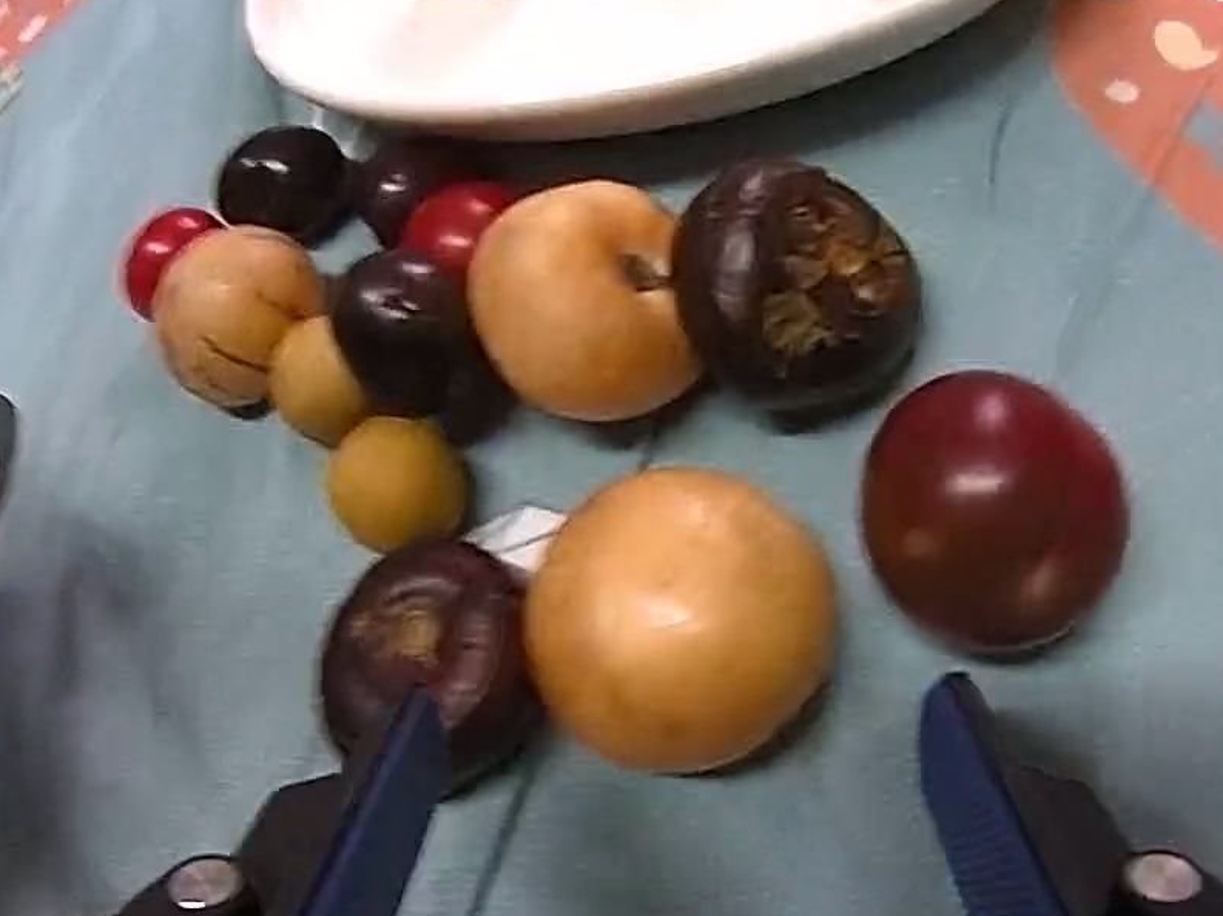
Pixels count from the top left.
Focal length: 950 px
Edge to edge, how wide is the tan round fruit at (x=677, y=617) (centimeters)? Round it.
About 4 centimeters.

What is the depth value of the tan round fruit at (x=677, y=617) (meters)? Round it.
Depth: 0.12 meters.

